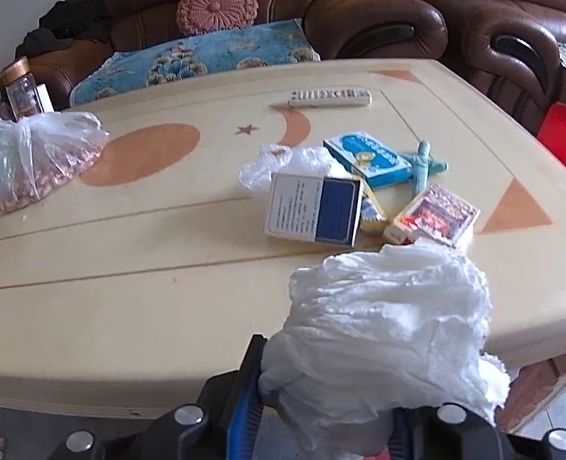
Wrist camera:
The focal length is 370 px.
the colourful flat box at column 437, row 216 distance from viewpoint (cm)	32.1
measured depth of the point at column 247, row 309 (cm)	30.2
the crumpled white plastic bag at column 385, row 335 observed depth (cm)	8.3
